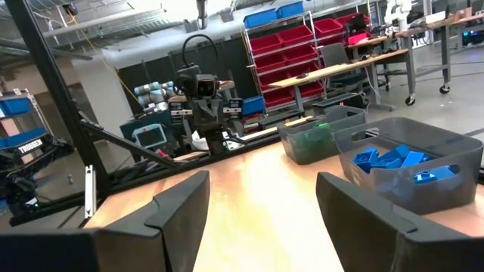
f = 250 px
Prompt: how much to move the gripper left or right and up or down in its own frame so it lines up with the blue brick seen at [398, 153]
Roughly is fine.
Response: right 24 centimetres; down 11 centimetres

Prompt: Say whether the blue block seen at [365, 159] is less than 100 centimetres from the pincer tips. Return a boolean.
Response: true

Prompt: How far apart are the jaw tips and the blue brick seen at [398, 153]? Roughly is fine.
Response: ~38 centimetres

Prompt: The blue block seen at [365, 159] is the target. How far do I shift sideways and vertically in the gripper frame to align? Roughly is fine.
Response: right 21 centimetres; down 14 centimetres

